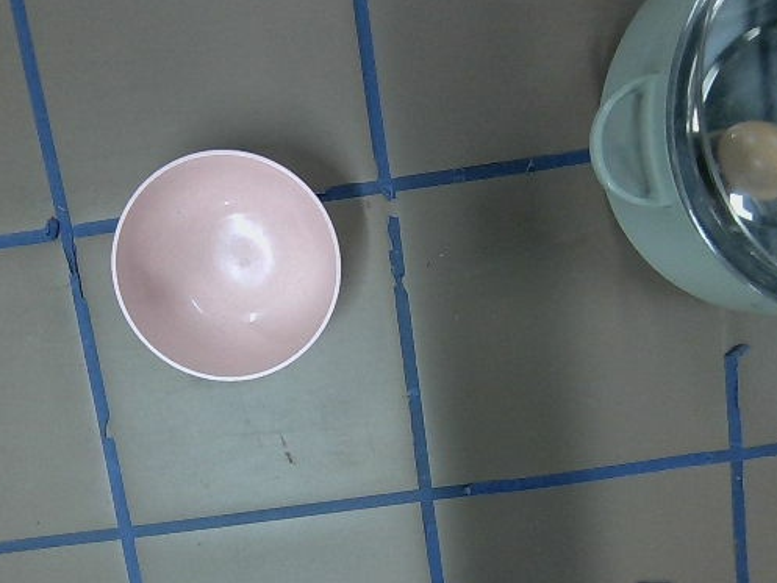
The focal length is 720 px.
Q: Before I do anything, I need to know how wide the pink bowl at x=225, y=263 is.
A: around 0.148 m
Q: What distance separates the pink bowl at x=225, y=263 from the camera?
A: around 0.527 m
